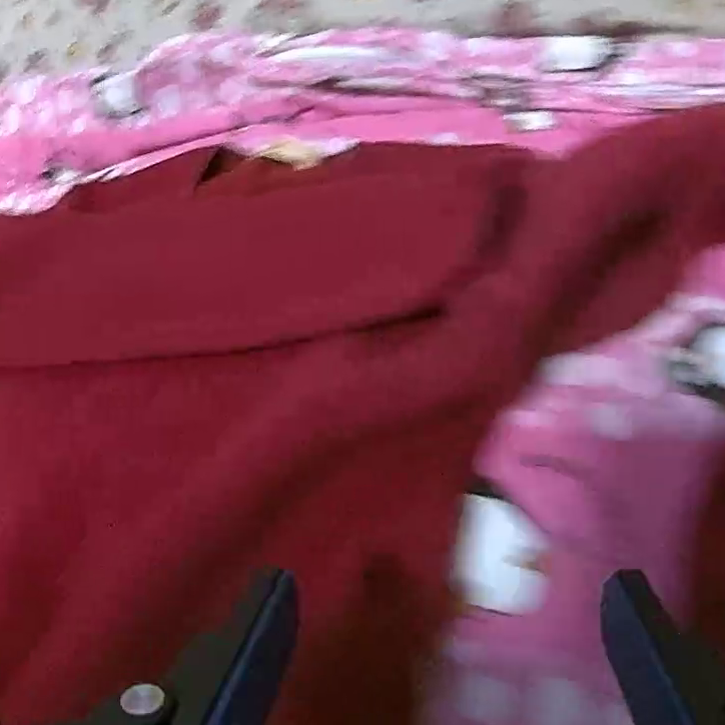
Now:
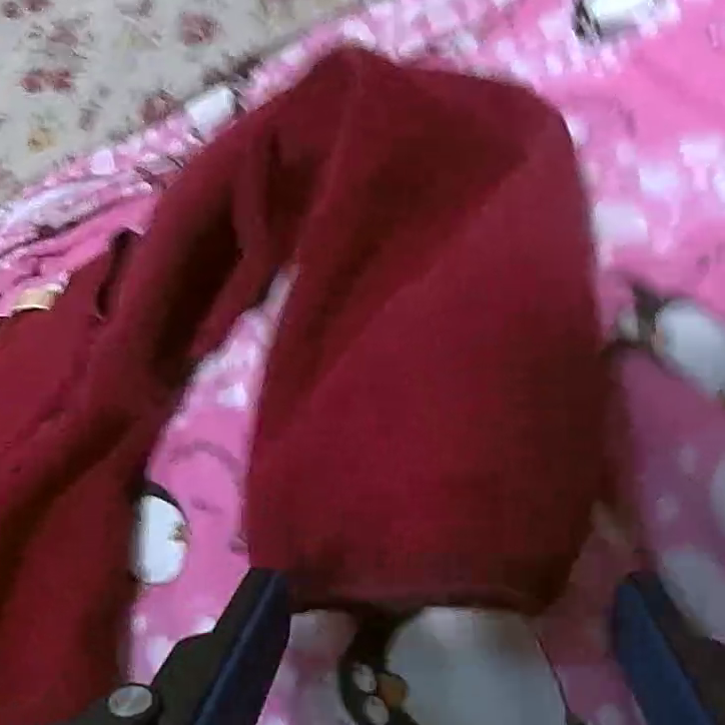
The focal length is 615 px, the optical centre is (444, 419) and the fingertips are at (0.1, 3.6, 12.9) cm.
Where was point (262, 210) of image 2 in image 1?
[693, 236]
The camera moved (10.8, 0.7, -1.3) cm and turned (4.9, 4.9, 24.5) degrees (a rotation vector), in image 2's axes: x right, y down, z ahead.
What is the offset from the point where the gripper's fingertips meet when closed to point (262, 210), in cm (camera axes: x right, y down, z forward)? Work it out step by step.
Same point in image 1: (693, 236)
Lens distortion: too large to triangulate
Depth by eye ≈ 21.9 cm
Right of the camera ≈ -7.0 cm
Down from the camera ≈ -8.0 cm
From the fingertips = (right, down, depth) - fingertips = (-7.0, -8.0, 21.9) - (0.1, 3.6, 12.9) = (-7.1, -11.6, 9.0) cm
Between the fingers? no
